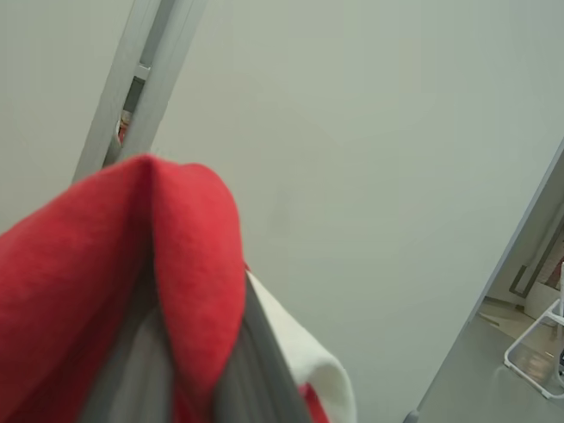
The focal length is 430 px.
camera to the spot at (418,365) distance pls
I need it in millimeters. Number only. 1165
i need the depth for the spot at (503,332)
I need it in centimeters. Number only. 382.0
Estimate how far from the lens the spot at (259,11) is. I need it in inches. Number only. 22.5
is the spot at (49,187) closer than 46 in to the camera Yep
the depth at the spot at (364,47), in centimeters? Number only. 69.8
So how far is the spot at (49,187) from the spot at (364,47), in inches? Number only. 20.7
